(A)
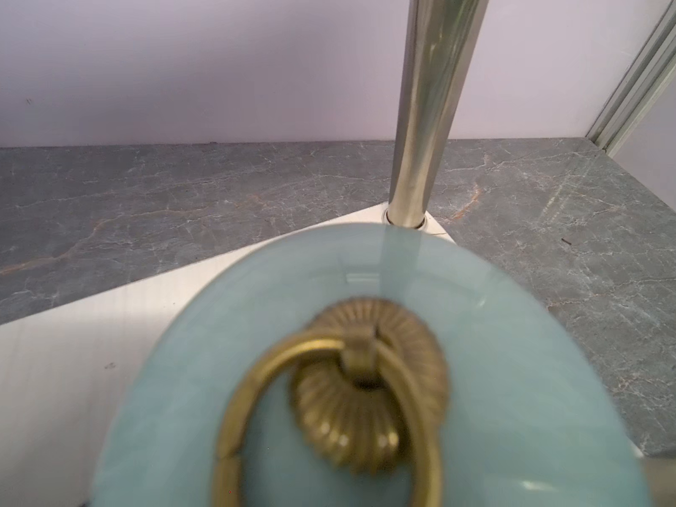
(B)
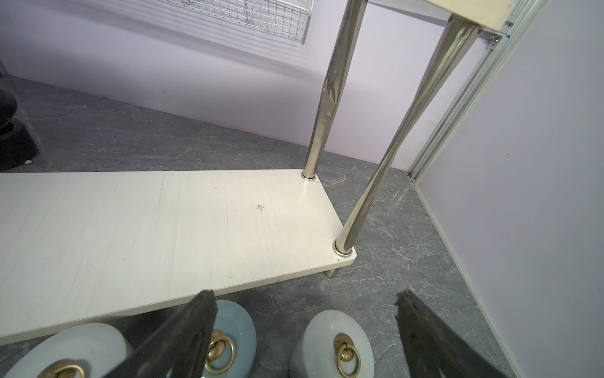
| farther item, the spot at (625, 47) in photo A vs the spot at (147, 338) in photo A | The spot at (625, 47) in photo A |
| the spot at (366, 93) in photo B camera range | 56.9 cm |
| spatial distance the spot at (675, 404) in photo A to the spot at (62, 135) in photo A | 64.6 cm |
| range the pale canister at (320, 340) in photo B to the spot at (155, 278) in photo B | 18.7 cm |
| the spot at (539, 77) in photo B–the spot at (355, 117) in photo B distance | 36.8 cm |
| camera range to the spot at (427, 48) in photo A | 11.7 cm |
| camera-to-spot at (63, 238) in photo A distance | 27.3 cm |
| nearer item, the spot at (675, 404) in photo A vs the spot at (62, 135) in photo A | The spot at (675, 404) in photo A |
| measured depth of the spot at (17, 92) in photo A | 33.0 cm |
